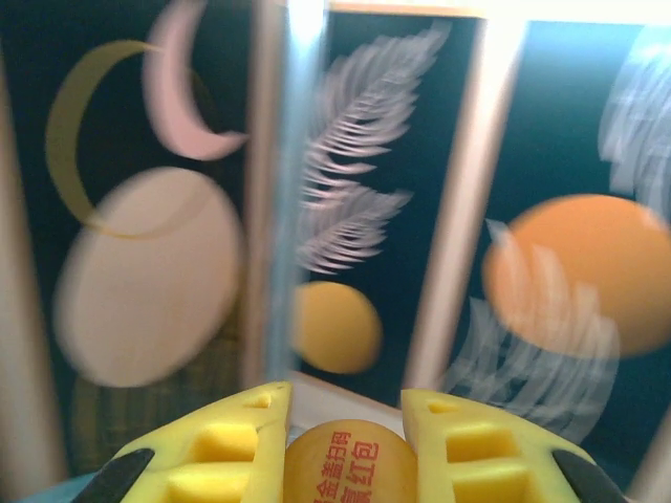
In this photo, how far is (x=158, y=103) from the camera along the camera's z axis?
401mm

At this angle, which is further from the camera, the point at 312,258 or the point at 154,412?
the point at 312,258

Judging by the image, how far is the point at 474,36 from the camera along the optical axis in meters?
0.515

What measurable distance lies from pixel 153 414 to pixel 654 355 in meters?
0.643

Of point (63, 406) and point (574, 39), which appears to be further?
point (574, 39)

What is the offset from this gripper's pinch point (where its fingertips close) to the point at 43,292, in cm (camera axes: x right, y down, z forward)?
(-24.3, -0.2, 24.9)

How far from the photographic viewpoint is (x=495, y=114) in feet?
1.738

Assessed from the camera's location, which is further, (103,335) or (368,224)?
(368,224)

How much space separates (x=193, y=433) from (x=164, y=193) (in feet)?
1.342

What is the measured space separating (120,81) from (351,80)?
33.2 cm

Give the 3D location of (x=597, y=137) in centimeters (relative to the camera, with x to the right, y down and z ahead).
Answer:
(31.5, -13.9, 49.1)

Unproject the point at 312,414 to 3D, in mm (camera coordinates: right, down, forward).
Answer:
(-40, 315, 811)

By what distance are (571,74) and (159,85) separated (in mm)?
459

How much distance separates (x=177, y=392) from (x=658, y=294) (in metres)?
0.624

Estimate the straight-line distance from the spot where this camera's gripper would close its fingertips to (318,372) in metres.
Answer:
0.707

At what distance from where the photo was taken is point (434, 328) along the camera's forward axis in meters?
0.651

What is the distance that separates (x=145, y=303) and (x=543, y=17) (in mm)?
560

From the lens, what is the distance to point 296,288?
72.7 cm

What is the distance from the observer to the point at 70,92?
322mm

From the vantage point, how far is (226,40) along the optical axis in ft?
1.519

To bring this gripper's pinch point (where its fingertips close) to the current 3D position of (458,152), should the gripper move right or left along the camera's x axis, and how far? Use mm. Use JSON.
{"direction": "right", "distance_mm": 168}

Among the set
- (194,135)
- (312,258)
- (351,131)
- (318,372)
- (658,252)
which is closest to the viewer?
(194,135)

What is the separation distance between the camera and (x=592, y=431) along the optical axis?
594 millimetres

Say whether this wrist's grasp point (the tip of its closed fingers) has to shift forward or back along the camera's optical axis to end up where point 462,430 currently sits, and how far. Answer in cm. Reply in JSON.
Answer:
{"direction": "back", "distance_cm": 2.3}

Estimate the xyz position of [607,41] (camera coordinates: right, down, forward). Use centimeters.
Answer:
(30.8, -23.9, 46.2)

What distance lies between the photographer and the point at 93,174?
1.173 ft

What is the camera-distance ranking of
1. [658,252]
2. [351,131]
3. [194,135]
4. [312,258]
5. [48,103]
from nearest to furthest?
[48,103] < [194,135] < [658,252] < [351,131] < [312,258]
